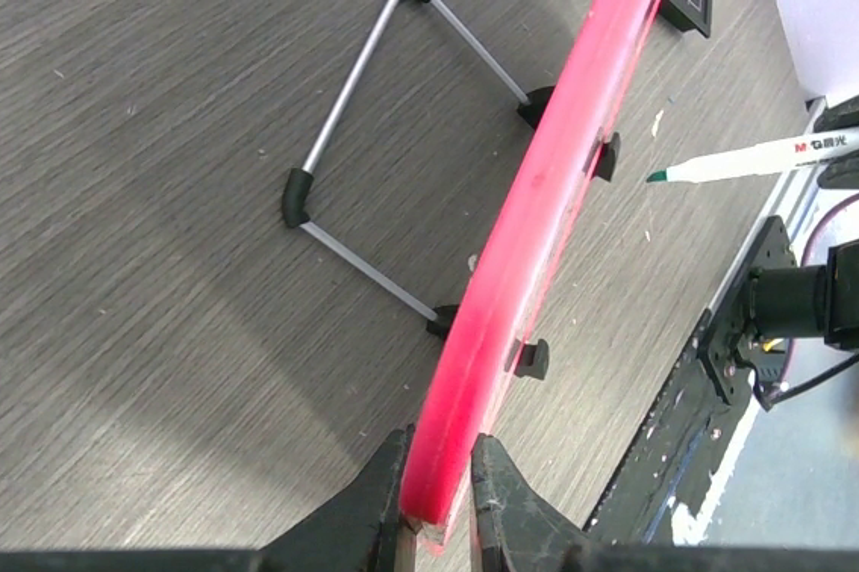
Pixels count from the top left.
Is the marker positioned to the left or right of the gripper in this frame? right
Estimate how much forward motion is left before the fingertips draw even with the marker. 104 mm
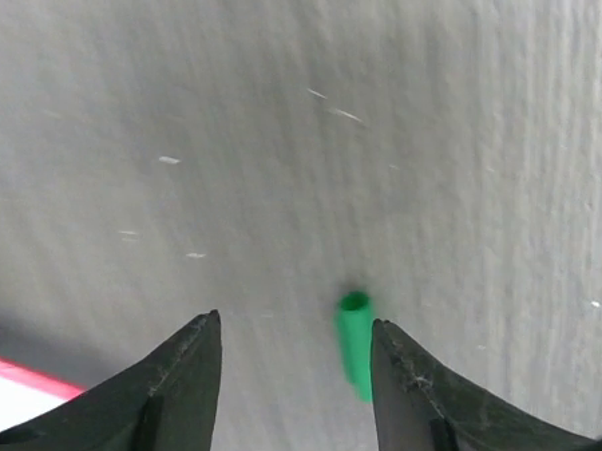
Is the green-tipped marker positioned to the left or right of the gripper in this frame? right
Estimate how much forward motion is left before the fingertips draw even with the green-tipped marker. 26 mm
